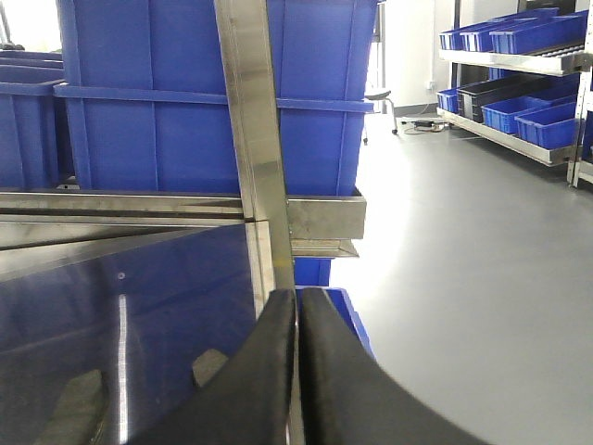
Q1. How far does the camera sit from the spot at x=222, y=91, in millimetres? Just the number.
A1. 678

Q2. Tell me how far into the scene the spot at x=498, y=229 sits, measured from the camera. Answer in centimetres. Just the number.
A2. 216.9

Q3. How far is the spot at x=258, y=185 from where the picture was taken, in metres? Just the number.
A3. 0.628

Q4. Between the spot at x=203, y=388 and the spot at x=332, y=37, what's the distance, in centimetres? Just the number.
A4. 64.6

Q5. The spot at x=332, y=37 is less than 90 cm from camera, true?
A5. Yes

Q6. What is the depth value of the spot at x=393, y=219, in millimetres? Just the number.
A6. 2375

